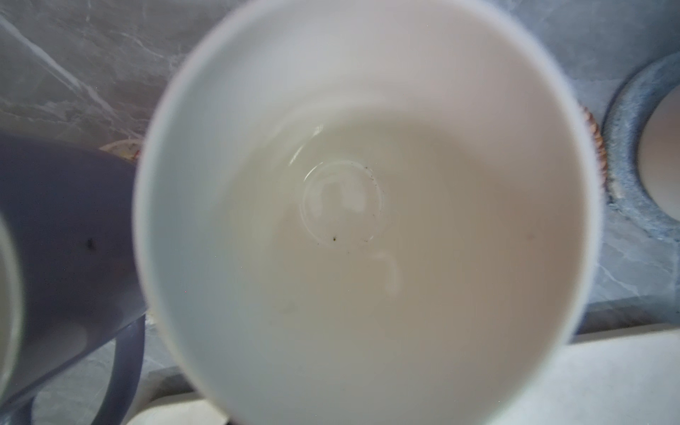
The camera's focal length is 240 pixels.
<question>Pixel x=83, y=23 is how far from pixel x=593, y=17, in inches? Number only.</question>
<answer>12.1</answer>
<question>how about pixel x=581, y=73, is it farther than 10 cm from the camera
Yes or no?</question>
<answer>Yes</answer>
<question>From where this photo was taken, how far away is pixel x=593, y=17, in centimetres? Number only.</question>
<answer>14.5</answer>
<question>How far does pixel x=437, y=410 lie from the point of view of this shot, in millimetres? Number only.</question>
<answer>49</answer>
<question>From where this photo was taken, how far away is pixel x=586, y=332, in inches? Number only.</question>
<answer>6.2</answer>
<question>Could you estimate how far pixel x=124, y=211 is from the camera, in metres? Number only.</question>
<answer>0.091</answer>
